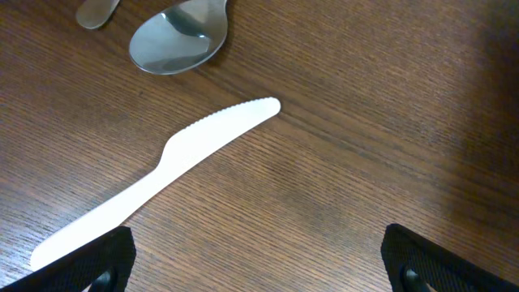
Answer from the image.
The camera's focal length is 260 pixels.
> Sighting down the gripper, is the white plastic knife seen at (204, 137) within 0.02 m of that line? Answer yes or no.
no
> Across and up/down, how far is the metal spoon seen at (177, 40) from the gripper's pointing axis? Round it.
It's 5 cm left and 6 cm up in the gripper's frame.
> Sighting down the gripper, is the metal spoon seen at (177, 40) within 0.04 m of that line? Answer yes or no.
no
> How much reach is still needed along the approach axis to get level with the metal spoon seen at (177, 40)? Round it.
9 cm ahead.
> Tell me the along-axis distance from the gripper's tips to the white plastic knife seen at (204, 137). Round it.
8 cm forward.
